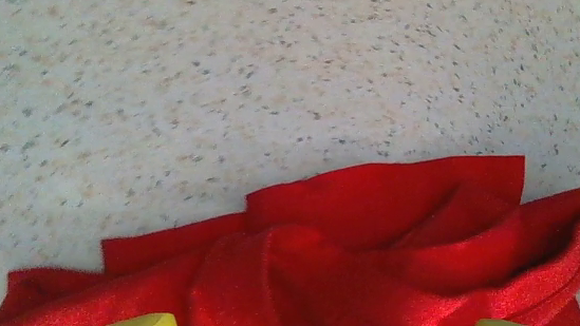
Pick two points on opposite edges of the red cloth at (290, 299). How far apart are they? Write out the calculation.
True size ≈ 22.8 cm
Endpoints: (5, 299), (574, 299)
Size in the image = 574 − 5 = 569 px
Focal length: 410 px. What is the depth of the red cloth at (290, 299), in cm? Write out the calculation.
Distance from the camera = focal length × true size / size in the image = 410 × 22.8 / 569 = 16.4 cm
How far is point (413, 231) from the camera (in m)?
0.185
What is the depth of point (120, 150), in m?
0.190
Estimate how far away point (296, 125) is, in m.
0.209
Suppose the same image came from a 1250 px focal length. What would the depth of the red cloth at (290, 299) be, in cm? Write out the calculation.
Distance from the camera = focal length × true size / size in the image = 1250 × 22.8 / 569 = 50.1 cm
